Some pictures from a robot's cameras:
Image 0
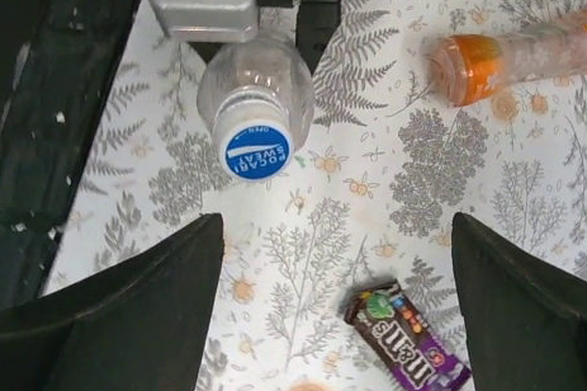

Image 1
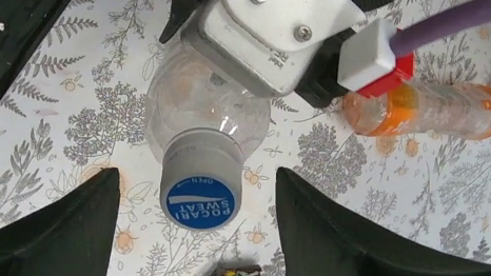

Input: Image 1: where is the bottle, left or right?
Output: Right.
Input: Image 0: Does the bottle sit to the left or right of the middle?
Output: Right.
